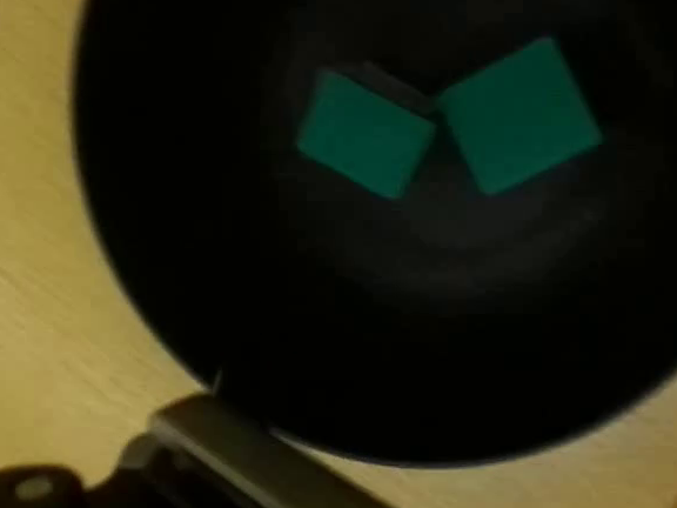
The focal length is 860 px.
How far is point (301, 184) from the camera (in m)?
0.27
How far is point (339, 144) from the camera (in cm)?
23.4
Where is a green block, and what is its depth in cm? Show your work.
Location: (364, 133)
Edge pixels: (309, 108), (416, 165)
Span in pixels = √((416 − 309)² + (165 − 108)²) = 121 px
Actual span ≈ 3.3 cm
Depth = focal length × actual span ÷ span in pixels = 860 × 3.3 ÷ 121 = 23.5 cm
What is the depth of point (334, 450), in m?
0.22
